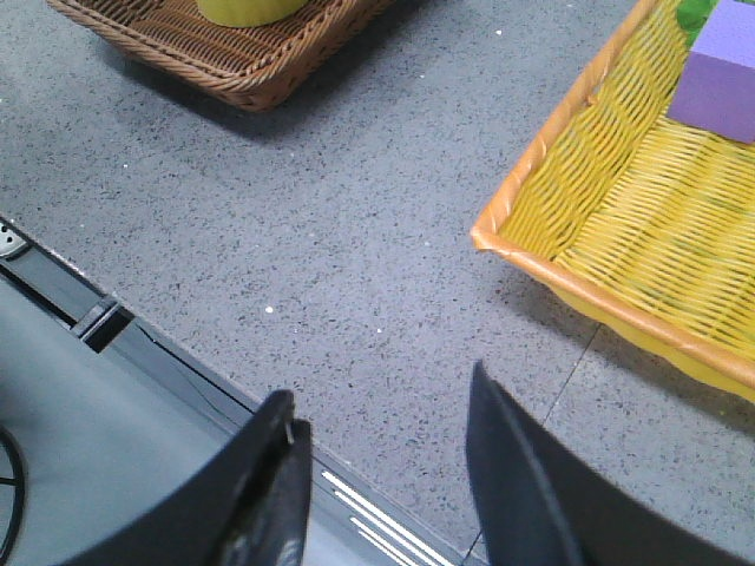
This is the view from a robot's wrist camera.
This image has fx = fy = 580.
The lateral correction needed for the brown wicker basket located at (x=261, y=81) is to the left.
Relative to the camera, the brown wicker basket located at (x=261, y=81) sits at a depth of 0.401m.
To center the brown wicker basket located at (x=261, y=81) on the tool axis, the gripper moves 0.083m left and 0.051m up.
